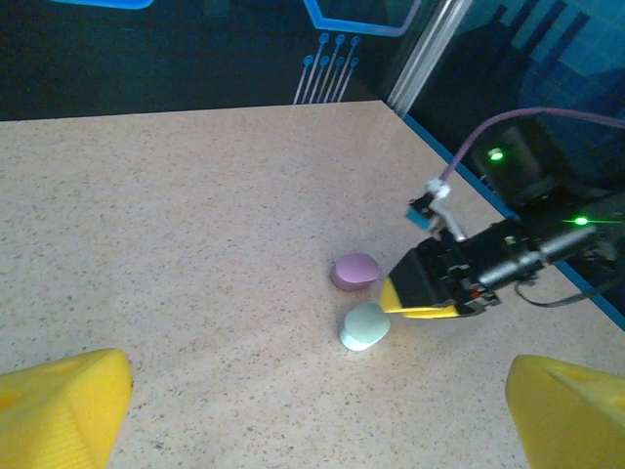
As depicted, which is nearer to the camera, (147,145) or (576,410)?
(576,410)

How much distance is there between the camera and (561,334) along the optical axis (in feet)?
1.74

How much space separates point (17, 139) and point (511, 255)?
21.52 inches

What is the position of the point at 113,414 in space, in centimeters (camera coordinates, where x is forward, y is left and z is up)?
(8.5, 4.5, -4.1)

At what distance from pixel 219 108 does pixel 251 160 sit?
0.13 meters

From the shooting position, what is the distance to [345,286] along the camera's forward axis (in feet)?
1.46

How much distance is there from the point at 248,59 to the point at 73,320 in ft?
1.45

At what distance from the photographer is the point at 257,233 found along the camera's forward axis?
1.539ft

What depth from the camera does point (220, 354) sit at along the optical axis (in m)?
0.36

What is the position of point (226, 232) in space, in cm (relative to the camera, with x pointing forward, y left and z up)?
(45.4, 10.3, 0.2)

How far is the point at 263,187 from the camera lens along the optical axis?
0.53 m

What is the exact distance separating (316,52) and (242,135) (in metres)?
0.20

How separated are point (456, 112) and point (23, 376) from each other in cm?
83.1

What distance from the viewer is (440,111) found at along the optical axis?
0.80 metres

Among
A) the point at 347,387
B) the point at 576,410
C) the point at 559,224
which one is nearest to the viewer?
the point at 576,410

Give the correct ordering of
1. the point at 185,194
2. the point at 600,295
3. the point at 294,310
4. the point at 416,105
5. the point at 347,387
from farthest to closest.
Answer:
the point at 416,105
the point at 600,295
the point at 185,194
the point at 294,310
the point at 347,387

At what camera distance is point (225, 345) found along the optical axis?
1.191 ft

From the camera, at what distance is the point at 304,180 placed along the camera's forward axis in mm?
567

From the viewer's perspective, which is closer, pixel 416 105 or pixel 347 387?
pixel 347 387

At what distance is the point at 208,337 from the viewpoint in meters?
0.36

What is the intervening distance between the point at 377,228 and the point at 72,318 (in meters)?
0.39

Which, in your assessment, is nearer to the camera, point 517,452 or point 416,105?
point 517,452

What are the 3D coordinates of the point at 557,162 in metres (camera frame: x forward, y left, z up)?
(0.308, -0.200, 0.058)
